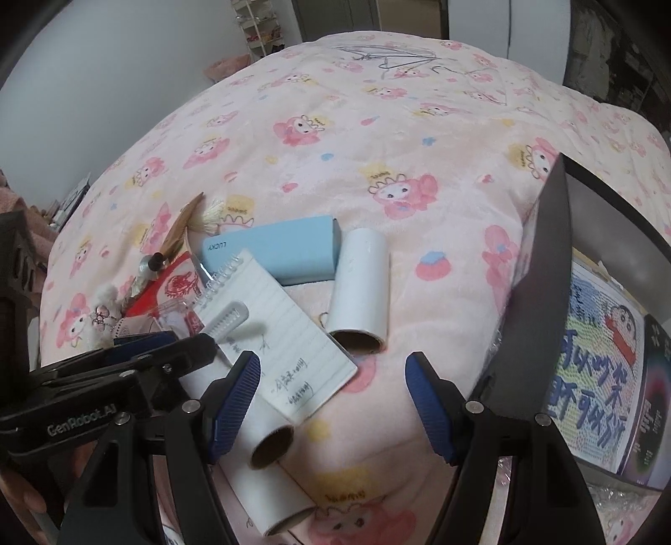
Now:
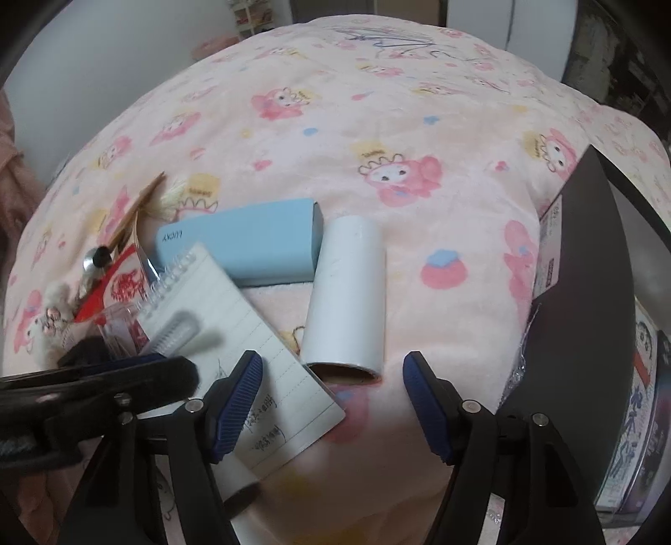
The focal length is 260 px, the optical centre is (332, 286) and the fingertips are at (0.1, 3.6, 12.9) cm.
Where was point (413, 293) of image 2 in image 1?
[410, 284]
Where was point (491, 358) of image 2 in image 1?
[470, 330]
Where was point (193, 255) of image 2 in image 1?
[241, 259]
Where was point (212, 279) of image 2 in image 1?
[257, 276]
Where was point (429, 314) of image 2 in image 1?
[421, 298]
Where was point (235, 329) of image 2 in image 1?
[277, 310]
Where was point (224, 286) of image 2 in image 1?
[266, 281]
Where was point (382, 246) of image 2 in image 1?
[387, 250]
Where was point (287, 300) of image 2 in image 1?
[313, 293]
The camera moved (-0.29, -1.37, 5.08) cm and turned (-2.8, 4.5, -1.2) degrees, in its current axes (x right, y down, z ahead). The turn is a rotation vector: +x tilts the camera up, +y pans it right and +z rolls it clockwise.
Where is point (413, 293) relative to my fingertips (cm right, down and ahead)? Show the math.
In image 1: (410, 284)
Lens distortion: small
Without the rotation = (410, 284) rotated by (2.8, -4.5, 1.2) degrees = (388, 273)
Disparity in x = 388 - 413 = -25 px
Pixels from centre = 388 - 332 = 56 px
Depth = (focal length * move right - pixels from centre * move ahead) / disparity = (260 * (-0.29) - 56 * 5.08) / (-25) = (-75.4 - 284.48) / (-25) = -359.88 / (-25) = 14.4 cm
Right of the camera: about 4.7 cm
Down from the camera: about 0.4 cm
Offset = (right, down, depth) - fingertips = (4.7, 0.4, 14.4) - (0.1, 3.6, 12.9) = (4.6, -3.2, 1.5) cm
Between the fingers? no
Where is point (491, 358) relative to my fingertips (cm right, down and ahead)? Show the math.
In image 1: (470, 330)
Lens distortion: too large to triangulate
Estimated depth: about 11.6 cm
Right of the camera: about 8.5 cm
Down from the camera: about 3.8 cm
Offset = (right, down, depth) - fingertips = (8.5, 3.8, 11.6) - (0.1, 3.6, 12.9) = (8.4, 0.2, -1.3) cm
Between the fingers? no
